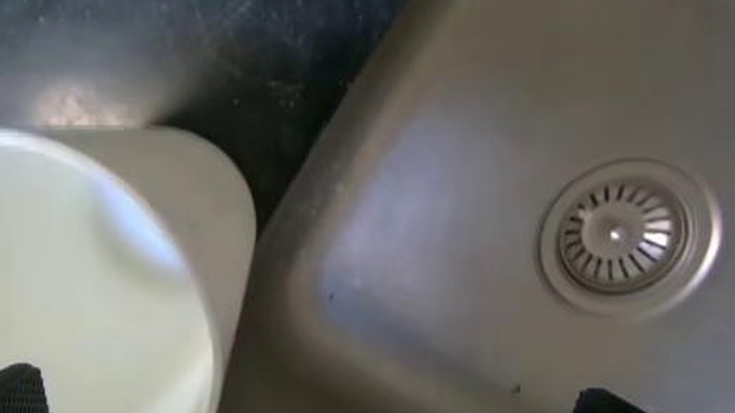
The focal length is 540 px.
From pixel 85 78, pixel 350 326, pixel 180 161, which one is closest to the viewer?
pixel 180 161

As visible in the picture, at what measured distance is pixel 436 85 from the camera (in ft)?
0.531

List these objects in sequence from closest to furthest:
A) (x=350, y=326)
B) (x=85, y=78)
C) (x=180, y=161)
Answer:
(x=180, y=161), (x=85, y=78), (x=350, y=326)

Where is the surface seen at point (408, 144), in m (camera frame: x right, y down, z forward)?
(0.012, -0.019, 0.166)

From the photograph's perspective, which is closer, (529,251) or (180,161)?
(180,161)

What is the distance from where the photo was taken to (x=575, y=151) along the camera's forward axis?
168 mm

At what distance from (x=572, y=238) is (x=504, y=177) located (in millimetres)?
29

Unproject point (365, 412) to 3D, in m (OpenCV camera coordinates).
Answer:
(-0.001, 0.072, 0.188)

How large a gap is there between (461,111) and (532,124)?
0.021 m

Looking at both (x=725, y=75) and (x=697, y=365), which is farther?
(x=697, y=365)

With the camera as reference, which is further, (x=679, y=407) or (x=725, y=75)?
(x=679, y=407)

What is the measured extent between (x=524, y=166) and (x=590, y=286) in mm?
46

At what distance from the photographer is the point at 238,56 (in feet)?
0.513

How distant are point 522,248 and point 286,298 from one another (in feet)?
0.252

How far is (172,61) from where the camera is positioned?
0.510ft

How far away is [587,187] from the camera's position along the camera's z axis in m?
0.171

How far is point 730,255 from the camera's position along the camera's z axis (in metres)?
0.178

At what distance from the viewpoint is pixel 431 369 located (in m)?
0.185

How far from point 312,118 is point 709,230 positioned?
0.410ft

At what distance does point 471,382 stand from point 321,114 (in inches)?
4.05

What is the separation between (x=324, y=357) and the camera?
183mm

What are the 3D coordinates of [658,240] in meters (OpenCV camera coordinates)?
(0.088, 0.011, 0.176)

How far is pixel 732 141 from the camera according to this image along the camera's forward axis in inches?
6.66
